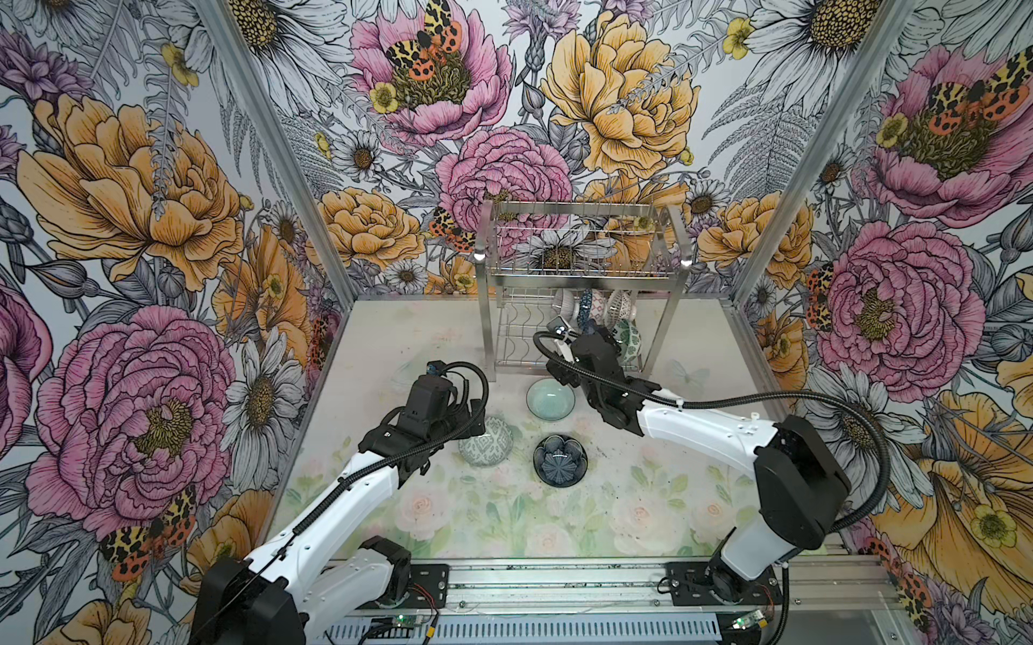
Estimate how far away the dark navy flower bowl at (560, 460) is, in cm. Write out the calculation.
Physical size ≈ 11.3 cm
Edges: (541, 441), (579, 479)
Size in pixels = √((579 - 541)² + (479 - 441)²) = 54 px
Focal length ≈ 410 px
Distance from the camera = focal length × physical size / size in pixels = 410 × 11.3 / 54 = 85.8 cm
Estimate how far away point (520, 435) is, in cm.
95.0
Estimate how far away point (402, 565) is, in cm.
66.0
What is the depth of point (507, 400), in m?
1.003
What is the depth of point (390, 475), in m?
0.538
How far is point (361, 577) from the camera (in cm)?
57.8
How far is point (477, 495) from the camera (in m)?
0.859
